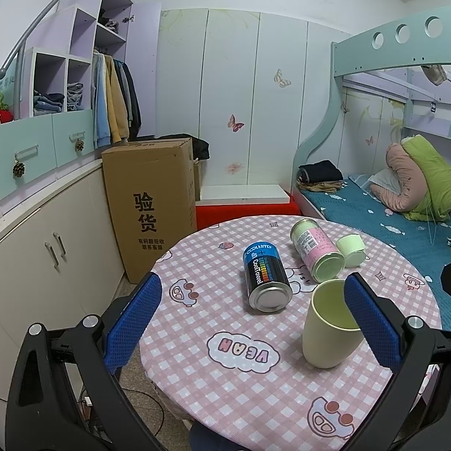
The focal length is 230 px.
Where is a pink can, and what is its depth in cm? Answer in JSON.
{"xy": [322, 258], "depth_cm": 37.2}
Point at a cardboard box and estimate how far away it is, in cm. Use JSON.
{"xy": [149, 177], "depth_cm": 103.0}
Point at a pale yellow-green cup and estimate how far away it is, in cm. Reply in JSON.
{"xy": [332, 335], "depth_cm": 19.3}
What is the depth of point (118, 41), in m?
1.116
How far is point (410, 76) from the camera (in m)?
1.571
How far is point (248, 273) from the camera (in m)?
0.352
